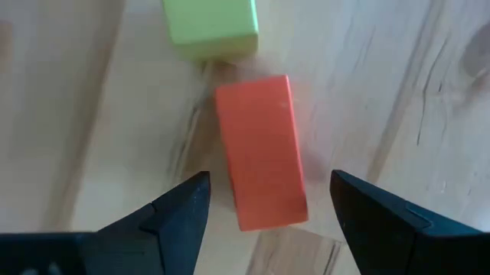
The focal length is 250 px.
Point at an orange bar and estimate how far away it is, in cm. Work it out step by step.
Pixel: (260, 151)
Endpoints: (250, 81), (277, 226)
Size in pixels = √((277 - 250)² + (226 - 81)²) = 147 px
Physical size ≈ 5.9 cm
Distance = focal length × physical size / size in pixels = 250 × 5.9 / 147 = 10.0 cm
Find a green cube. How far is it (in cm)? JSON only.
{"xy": [210, 27], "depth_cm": 8.0}
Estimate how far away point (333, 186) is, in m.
0.103
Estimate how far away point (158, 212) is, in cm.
6.8
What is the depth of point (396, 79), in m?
0.110
